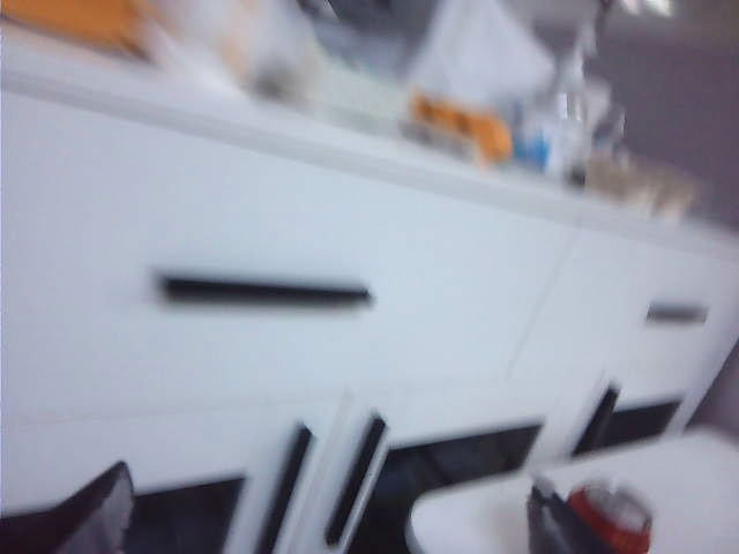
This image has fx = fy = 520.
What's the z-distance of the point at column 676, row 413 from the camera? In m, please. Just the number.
0.934
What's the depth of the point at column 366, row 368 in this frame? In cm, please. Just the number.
43.1
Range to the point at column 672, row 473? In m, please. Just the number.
0.729
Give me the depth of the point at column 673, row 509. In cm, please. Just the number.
64.2
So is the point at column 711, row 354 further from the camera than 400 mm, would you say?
Yep.
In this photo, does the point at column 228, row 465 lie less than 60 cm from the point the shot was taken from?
Yep.
